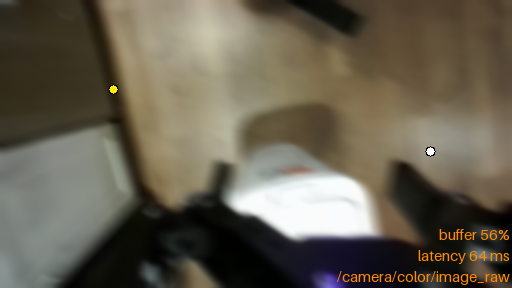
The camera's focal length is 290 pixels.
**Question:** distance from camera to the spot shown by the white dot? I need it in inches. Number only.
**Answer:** 46.8

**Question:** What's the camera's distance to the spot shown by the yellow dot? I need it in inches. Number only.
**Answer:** 43.8

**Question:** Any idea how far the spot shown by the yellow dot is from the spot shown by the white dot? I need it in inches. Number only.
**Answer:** 49.9

